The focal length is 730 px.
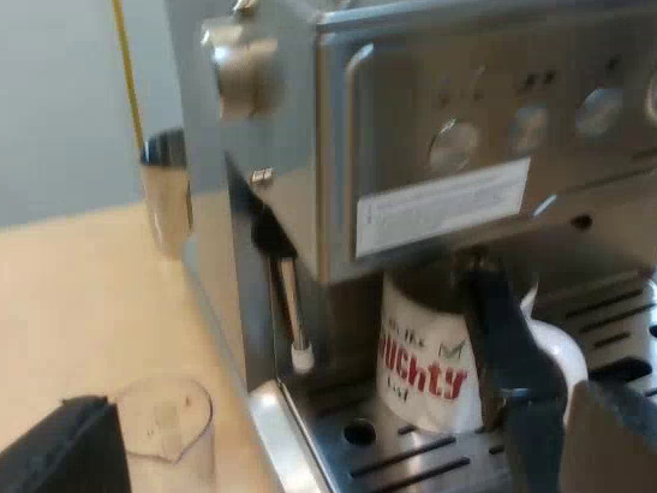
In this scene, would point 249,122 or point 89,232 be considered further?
point 89,232

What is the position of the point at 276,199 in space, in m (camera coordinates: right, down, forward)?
(-0.021, -0.019, 0.291)

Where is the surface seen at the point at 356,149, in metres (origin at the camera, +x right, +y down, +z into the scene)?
(0.009, -0.031, 0.232)

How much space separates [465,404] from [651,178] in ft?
0.524

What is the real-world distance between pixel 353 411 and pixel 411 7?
0.883 ft

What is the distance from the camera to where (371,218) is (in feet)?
0.826

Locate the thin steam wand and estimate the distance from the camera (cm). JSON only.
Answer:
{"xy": [290, 297], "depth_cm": 39.0}

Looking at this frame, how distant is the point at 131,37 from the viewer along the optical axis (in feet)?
3.684

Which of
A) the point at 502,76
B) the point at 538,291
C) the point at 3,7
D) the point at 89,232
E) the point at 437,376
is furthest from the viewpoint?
the point at 3,7

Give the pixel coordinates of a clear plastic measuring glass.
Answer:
[166,426]

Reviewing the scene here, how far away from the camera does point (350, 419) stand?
422mm

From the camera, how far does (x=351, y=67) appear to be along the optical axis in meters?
0.216

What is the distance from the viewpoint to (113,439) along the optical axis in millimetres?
113

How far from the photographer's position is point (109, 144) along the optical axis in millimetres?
1193

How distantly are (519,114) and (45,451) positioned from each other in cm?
20.1

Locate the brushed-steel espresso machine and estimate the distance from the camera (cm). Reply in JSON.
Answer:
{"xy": [435, 118], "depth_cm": 23.7}

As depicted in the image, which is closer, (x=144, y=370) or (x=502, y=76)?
(x=502, y=76)

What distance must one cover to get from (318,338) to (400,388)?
0.192ft

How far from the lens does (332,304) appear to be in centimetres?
42.0

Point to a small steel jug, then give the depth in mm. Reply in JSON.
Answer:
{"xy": [166, 189], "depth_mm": 584}

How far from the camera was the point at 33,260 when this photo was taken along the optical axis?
0.626 metres
